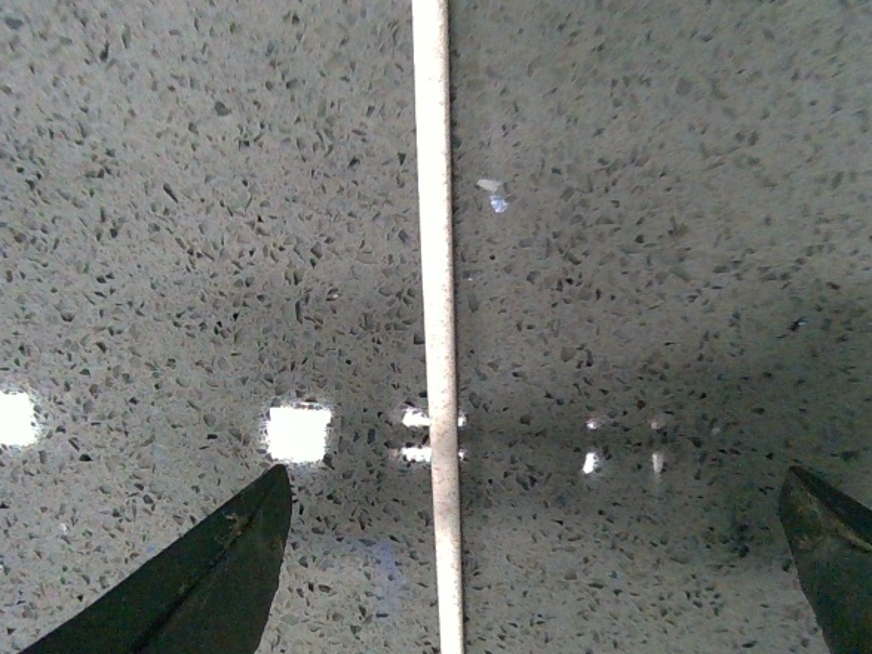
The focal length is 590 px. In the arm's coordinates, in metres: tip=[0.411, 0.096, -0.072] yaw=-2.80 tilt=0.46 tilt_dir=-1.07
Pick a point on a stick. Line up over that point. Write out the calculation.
Stick: at (438, 343)
Spot straight below the gripper: (520, 446)
Gap right in the image ≈ -0.018 m
Gap up in the image ≈ 0.022 m
Image right, in the arm's axes = (cos(yaw), sin(yaw)) = (cos(-2.80), sin(-2.80)) = (-0.942, -0.335)
Image up, in the arm's axes = (-sin(yaw), cos(yaw)) = (0.335, -0.942)
Move = gap right × image right + gap up × image up = -0.018 × (-0.942, -0.335) + 0.022 × (0.335, -0.942) = (0.024, -0.015) m
Target = tip + move = (0.411, 0.096) + (0.024, -0.015) = (0.435, 0.081) m
Distance to move = √(0.024² + (-0.015)²) = 0.028 m
Lined up to begin with (within 0.02 m)? 0.028 ≥ 0.02, so no
